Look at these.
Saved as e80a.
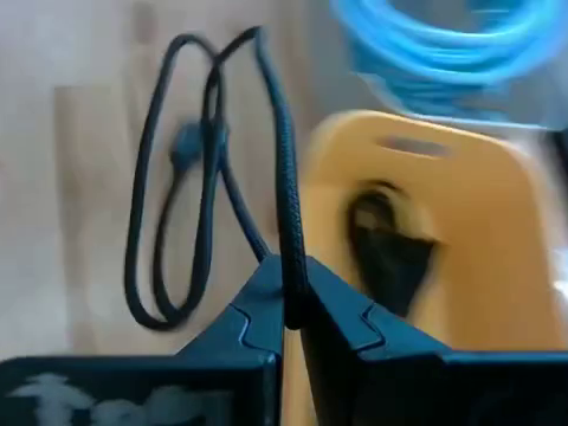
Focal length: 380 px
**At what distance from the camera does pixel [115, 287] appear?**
0.207 metres

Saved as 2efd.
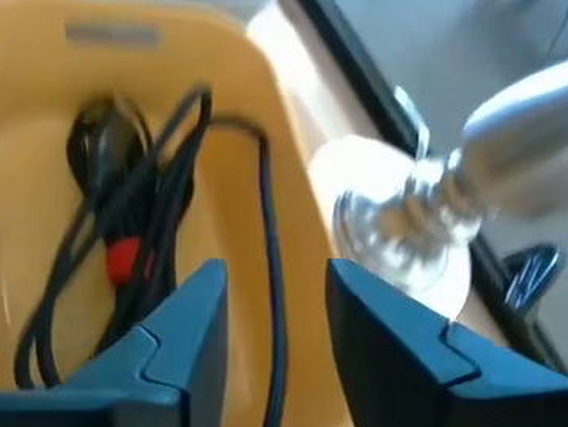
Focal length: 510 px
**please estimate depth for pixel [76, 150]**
0.252 metres

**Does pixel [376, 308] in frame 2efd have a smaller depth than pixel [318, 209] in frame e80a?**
yes

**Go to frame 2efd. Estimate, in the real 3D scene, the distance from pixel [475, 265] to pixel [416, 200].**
0.129 metres

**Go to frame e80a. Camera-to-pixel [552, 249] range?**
0.220 metres

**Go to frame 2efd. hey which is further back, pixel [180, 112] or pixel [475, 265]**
pixel [475, 265]

